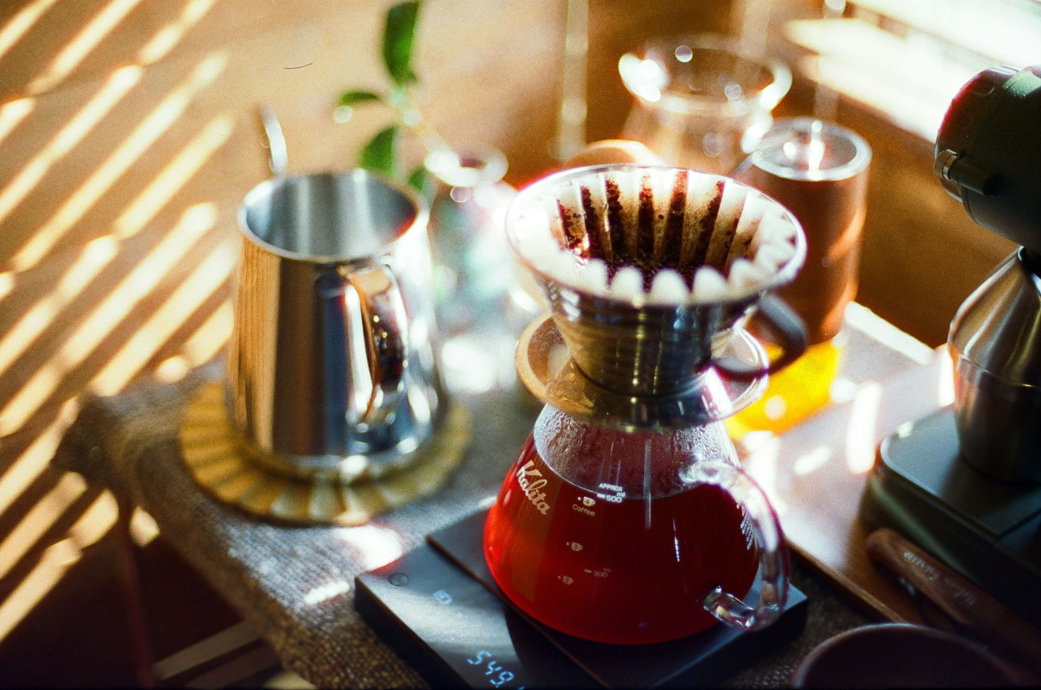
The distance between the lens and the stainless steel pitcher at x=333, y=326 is 0.675 meters.
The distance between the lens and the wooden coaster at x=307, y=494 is 0.721 meters.
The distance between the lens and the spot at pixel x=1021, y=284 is 0.593 meters.
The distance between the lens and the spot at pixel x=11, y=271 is 0.821 meters.
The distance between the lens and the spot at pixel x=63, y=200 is 0.826 meters.
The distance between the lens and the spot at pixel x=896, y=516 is 0.652 meters.
